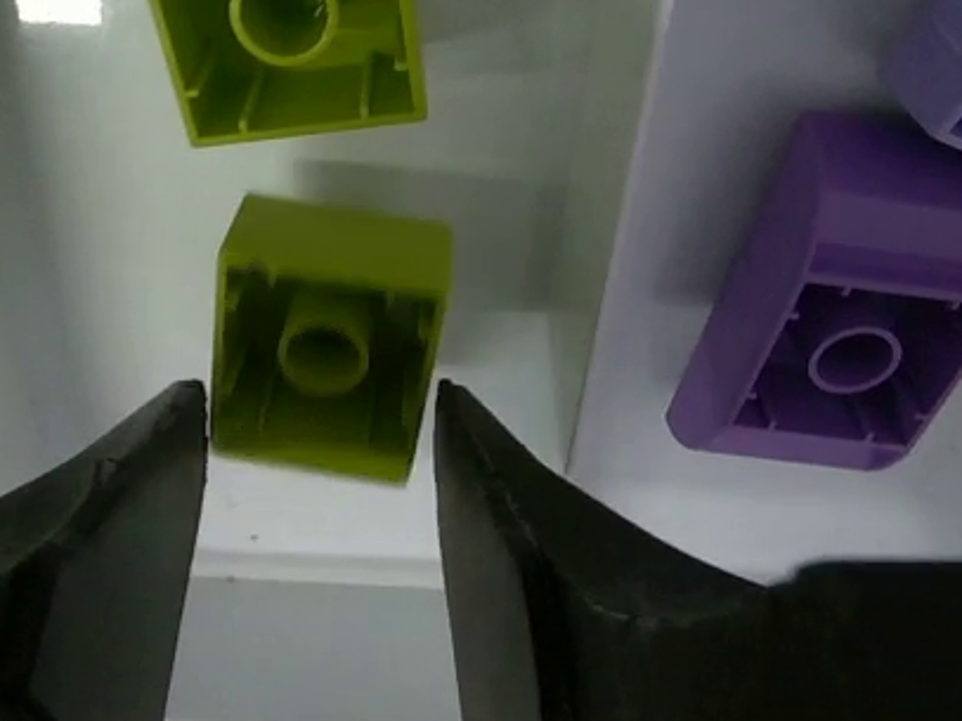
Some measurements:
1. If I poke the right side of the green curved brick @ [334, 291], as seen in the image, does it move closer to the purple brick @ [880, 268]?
no
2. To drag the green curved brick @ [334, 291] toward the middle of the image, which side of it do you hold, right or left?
right
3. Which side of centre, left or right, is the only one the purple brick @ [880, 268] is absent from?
left
